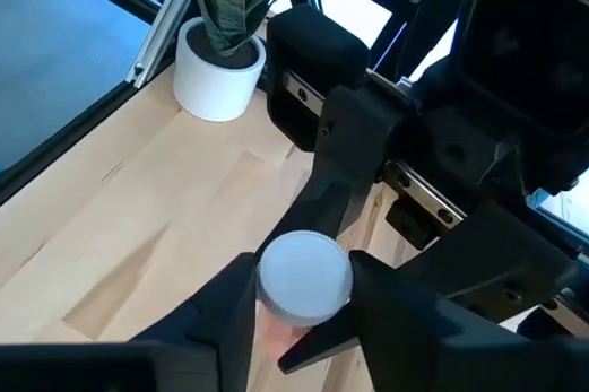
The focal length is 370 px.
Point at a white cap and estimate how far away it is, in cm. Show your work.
Position in the image: (303, 270)
Edge pixels: (305, 231), (305, 325)
Apparent span = 325 − 231 = 94 px
Actual span ≈ 2.6 cm
Depth = focal length × actual span ÷ apparent span = 370 × 2.6 ÷ 94 = 10.2 cm
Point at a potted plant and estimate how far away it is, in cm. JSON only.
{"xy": [221, 49], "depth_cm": 38.4}
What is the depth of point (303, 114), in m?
0.162
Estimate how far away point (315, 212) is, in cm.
12.1
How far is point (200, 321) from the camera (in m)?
0.065
